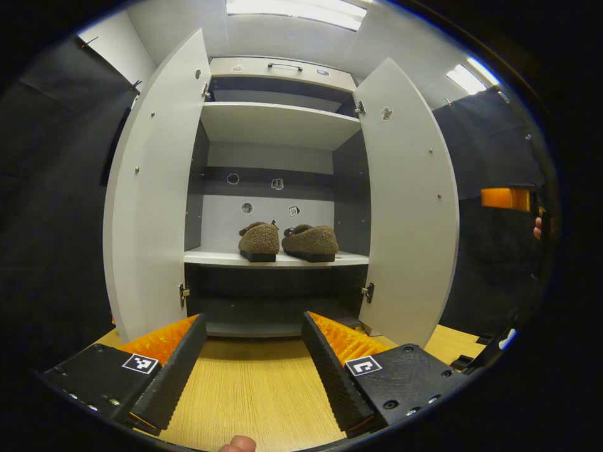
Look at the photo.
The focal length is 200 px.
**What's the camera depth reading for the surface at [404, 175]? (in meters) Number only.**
0.366

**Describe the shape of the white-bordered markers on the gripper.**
The markers are four-sided, roughly square shapes.

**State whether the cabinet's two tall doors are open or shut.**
Both tall doors are open.

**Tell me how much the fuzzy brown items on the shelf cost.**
Can't tell from the photo.

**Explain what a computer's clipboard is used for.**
It temporarily holds copied or cut data so that it can be pasted elsewhere.

